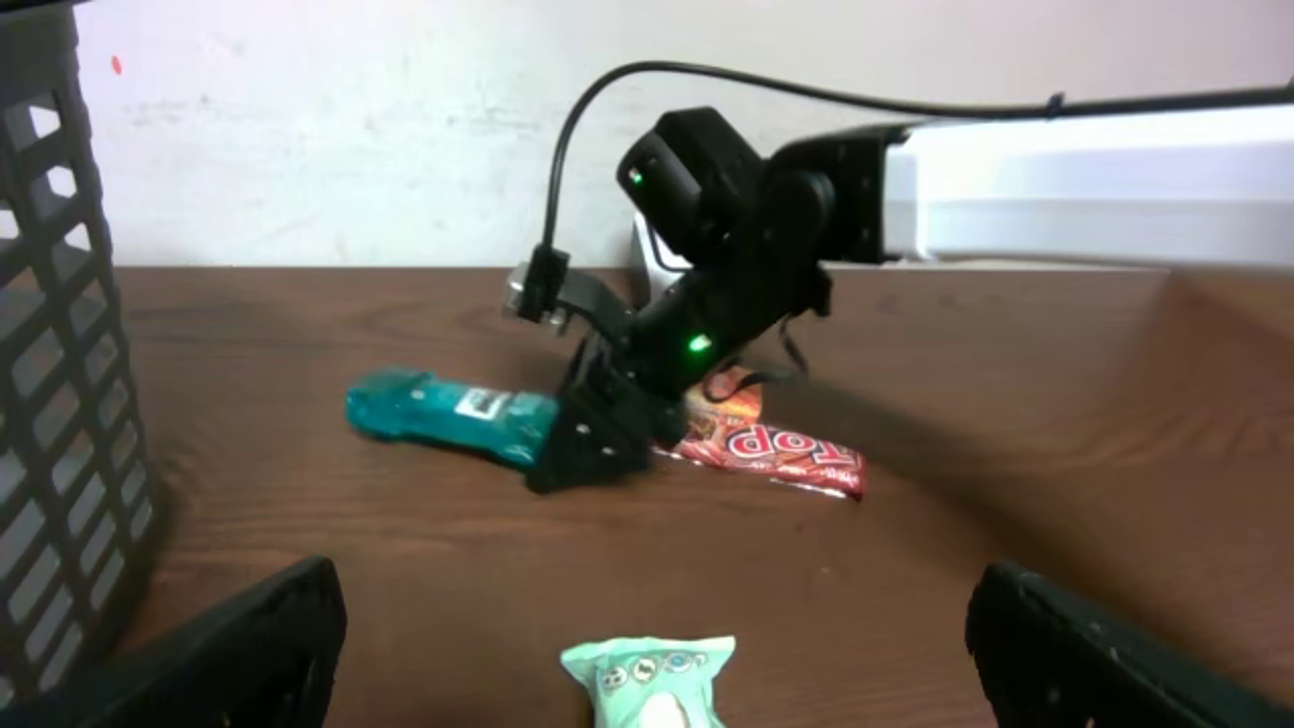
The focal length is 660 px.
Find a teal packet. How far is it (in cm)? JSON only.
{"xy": [407, 405], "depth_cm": 42.2}
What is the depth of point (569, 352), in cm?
55.7
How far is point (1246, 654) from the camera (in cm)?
39.7
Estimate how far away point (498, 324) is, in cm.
57.8
